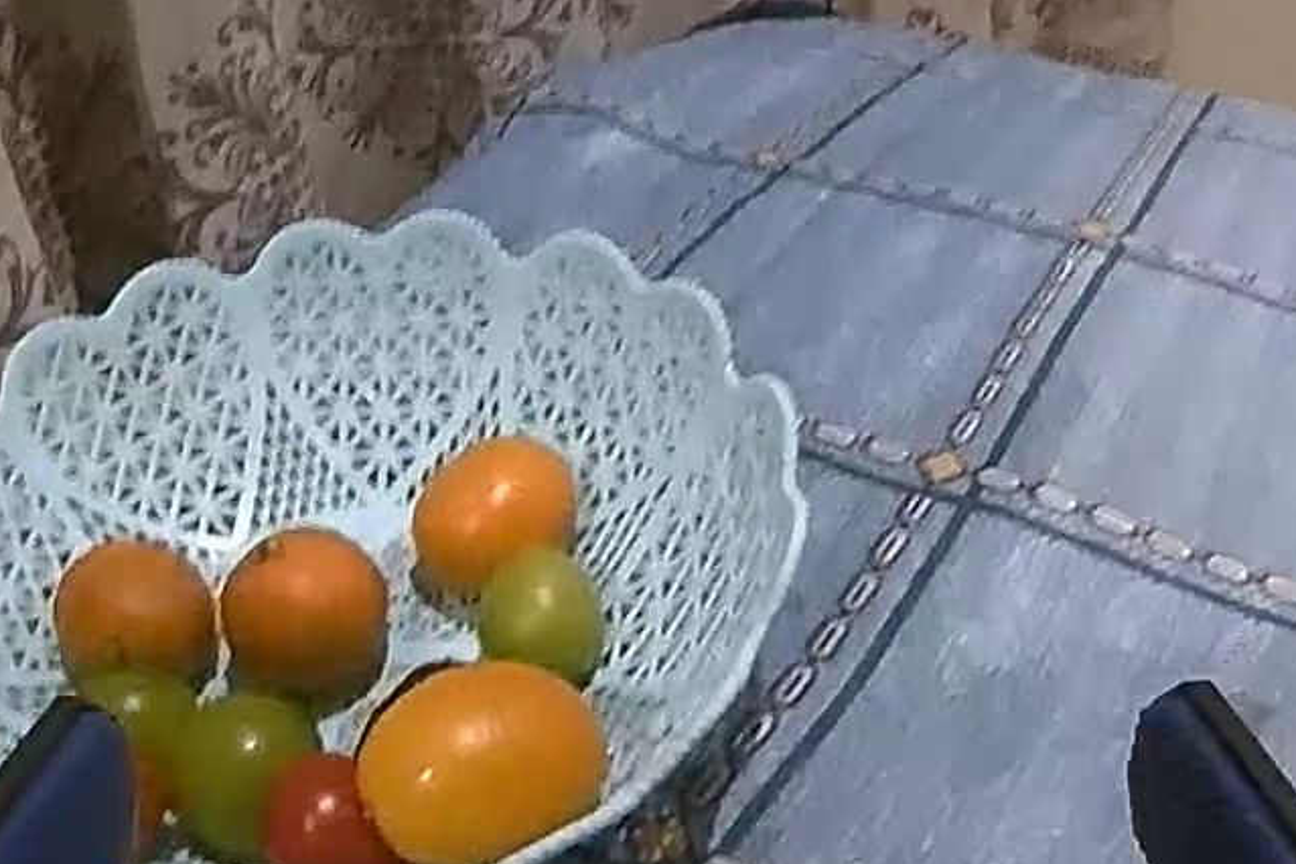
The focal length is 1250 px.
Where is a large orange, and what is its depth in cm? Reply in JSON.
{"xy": [501, 495], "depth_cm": 28.6}
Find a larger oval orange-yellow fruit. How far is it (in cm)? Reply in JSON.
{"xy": [479, 761], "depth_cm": 19.8}
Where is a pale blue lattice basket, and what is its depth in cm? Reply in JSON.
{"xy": [209, 412], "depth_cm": 33.4}
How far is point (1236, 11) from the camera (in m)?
1.035
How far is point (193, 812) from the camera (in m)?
0.226
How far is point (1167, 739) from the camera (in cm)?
10.0
